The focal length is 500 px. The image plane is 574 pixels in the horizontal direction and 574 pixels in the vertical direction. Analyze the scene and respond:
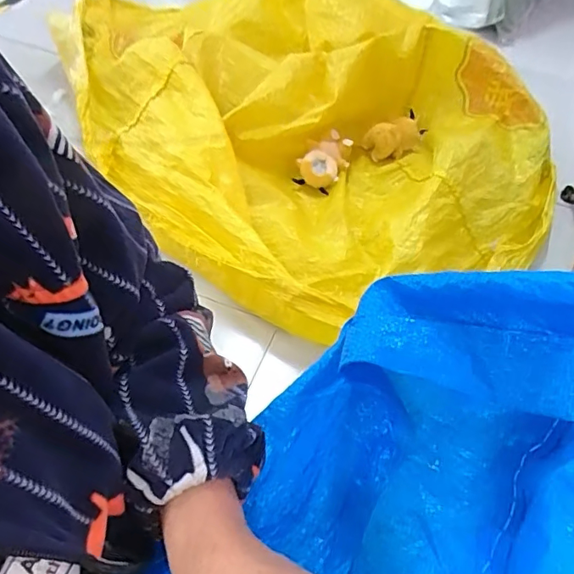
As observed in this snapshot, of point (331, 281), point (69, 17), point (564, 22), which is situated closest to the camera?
point (331, 281)

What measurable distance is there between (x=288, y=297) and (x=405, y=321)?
531 millimetres

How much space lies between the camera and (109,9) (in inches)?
53.32

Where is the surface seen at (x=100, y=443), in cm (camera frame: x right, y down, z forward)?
(-9.1, 7.7, 24.9)

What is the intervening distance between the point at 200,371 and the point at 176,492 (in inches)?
3.06

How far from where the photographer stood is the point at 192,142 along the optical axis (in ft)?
3.384

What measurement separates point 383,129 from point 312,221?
1.119 feet

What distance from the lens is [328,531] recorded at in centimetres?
37.0

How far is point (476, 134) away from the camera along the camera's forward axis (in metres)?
1.181

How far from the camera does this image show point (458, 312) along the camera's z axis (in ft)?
1.129

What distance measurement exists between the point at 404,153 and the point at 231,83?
45.1 centimetres

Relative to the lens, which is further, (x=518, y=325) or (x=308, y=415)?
(x=308, y=415)

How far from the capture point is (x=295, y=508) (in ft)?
1.200

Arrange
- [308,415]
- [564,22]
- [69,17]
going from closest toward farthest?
1. [308,415]
2. [69,17]
3. [564,22]

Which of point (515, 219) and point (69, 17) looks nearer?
point (515, 219)

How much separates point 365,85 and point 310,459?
1.053 metres

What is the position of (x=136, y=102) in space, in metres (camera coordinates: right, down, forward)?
(-0.337, -0.415, 1.156)

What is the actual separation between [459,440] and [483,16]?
164.0 cm

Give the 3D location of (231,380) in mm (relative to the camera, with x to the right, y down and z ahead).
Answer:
(-37, 62, 333)

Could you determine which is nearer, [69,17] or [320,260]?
[320,260]

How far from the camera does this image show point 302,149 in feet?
3.832

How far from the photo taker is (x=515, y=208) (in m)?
1.123

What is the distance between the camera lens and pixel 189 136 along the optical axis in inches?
41.56
